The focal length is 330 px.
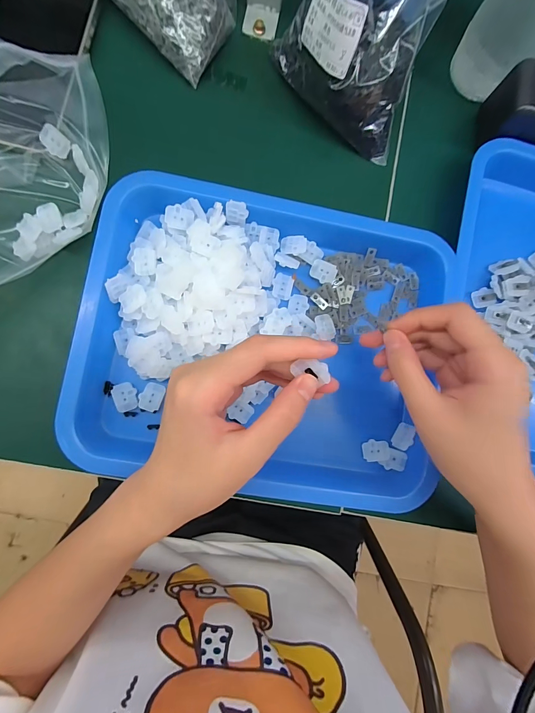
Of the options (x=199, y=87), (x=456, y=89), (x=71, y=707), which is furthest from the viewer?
(x=456, y=89)

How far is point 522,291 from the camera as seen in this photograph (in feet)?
0.934

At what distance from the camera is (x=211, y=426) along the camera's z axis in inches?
6.59

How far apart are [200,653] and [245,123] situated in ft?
1.516

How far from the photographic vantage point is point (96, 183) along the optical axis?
0.253m

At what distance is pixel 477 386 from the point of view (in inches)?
7.03

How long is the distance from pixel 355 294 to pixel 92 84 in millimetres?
264

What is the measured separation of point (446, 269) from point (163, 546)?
45.3 centimetres

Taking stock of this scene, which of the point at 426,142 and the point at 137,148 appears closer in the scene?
the point at 137,148

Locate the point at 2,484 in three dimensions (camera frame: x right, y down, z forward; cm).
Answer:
(-66.5, 32.1, 82.3)

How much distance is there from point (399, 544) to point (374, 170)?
3.709 feet

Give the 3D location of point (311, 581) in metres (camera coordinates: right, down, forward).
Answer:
(0.052, 0.263, 0.384)

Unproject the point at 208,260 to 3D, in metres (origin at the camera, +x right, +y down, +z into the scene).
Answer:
(-0.042, -0.069, 0.236)

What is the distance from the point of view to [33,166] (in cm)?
26.1

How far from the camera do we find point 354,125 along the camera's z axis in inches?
10.93

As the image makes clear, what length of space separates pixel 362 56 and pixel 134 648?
0.503 meters

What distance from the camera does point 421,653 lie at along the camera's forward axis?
419 millimetres

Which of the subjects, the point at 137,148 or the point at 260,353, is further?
the point at 137,148

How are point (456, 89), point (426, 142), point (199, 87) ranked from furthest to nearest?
point (426, 142)
point (456, 89)
point (199, 87)

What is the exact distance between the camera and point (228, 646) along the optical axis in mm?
285

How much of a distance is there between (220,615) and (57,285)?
33.4 cm

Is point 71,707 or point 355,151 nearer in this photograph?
point 71,707

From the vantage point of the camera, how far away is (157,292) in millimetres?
243
